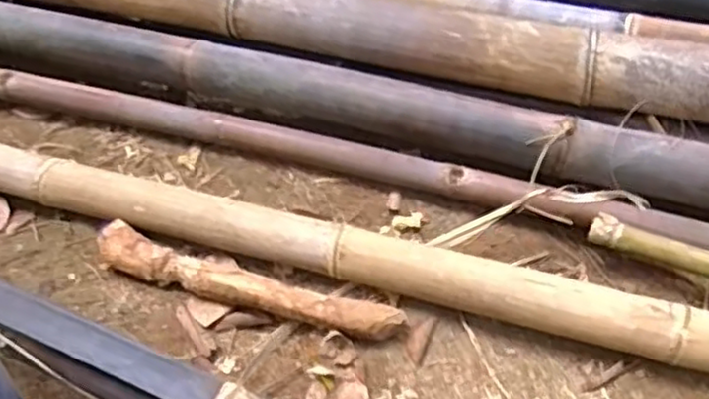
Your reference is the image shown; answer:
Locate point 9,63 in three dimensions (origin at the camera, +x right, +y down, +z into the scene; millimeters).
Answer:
(-561, -221, 1143)

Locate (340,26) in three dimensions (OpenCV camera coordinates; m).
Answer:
(-0.020, -0.237, 0.963)

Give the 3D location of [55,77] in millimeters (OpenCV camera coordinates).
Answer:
(-464, -190, 1093)

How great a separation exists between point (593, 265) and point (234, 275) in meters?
0.450

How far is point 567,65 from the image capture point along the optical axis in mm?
880

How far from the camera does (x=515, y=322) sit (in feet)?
2.591

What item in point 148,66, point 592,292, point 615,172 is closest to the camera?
point 592,292

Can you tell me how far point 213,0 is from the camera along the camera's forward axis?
3.348ft

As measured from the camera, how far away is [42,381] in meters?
0.788

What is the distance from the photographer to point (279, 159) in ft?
3.274

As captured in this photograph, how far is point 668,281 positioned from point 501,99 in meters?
0.308

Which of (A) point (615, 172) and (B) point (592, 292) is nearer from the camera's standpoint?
(B) point (592, 292)

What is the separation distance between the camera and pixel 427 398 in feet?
2.532

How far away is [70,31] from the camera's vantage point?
3.528 ft

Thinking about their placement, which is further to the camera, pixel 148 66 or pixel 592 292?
pixel 148 66

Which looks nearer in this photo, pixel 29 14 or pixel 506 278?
pixel 506 278

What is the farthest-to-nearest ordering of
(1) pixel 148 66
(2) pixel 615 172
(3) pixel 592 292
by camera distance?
(1) pixel 148 66 > (2) pixel 615 172 > (3) pixel 592 292

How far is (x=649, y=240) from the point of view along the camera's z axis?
0.827m

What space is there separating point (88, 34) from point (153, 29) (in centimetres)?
9.5

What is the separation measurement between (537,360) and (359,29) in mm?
490

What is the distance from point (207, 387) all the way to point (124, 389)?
75mm

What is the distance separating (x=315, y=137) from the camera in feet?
3.215

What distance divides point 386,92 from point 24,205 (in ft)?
1.715
